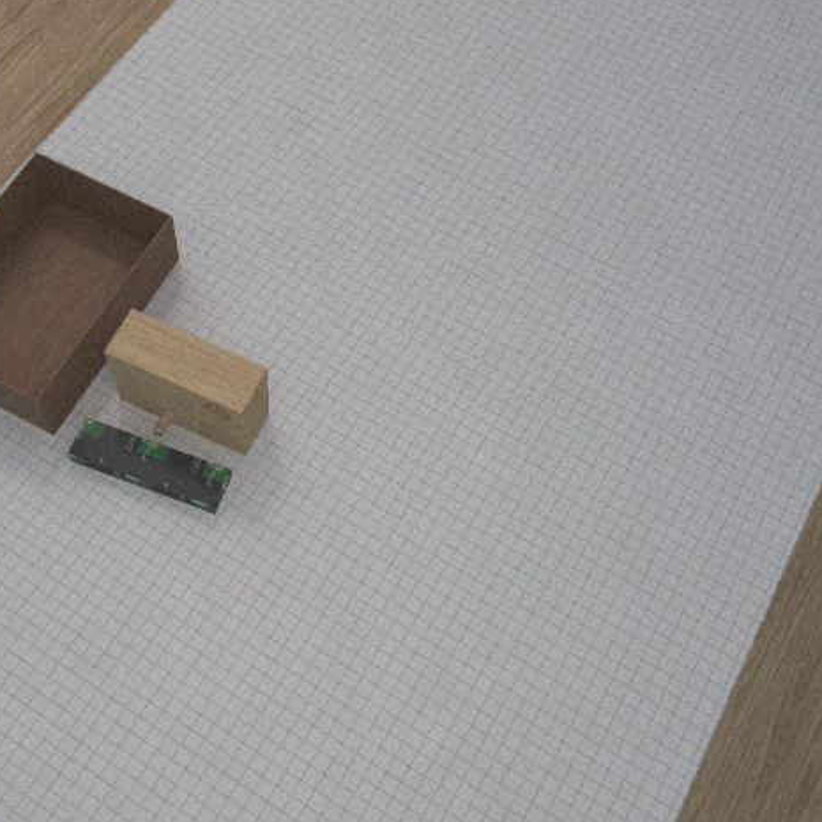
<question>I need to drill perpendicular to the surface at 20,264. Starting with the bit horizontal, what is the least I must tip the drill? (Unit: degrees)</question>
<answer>90</answer>
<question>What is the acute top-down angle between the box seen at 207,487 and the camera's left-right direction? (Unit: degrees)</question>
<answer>18</answer>
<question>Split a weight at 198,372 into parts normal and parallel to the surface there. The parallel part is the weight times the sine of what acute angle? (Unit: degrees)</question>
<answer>0</answer>
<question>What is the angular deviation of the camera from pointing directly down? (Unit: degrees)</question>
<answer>26</answer>
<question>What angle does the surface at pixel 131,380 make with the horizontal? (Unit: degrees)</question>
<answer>90</answer>
